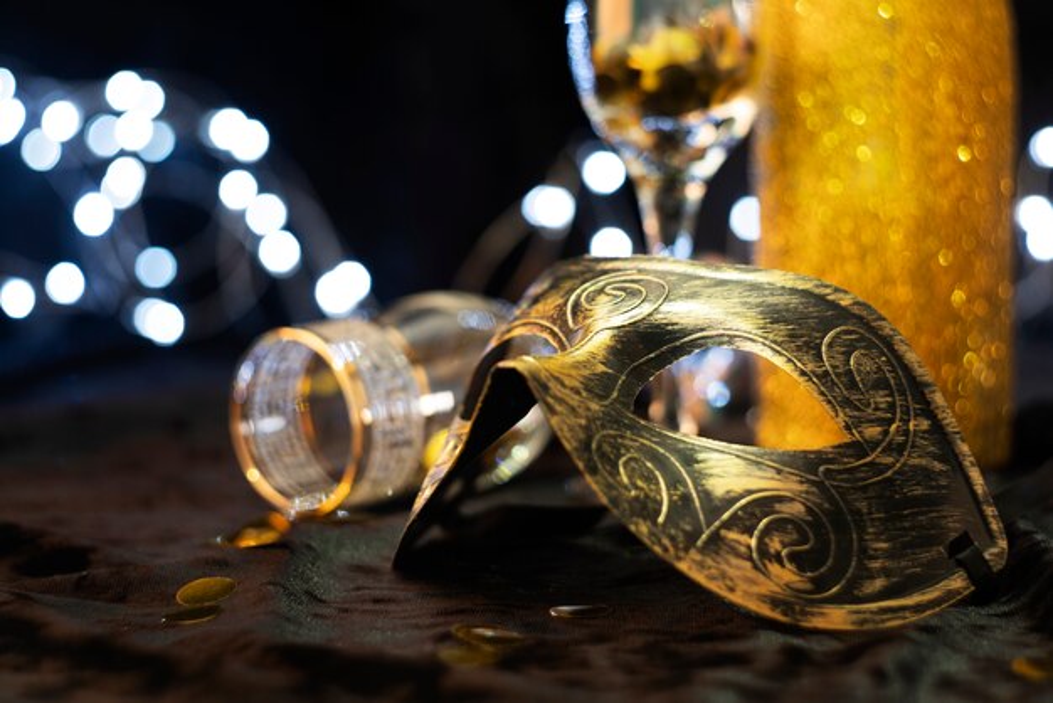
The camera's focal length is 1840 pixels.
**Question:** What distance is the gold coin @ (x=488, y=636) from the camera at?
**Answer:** 381 millimeters

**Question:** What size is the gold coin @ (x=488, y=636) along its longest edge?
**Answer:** 16 millimeters

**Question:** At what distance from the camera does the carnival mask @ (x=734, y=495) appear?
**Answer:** 380 millimeters

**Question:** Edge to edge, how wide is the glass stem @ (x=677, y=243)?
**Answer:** 12 millimeters

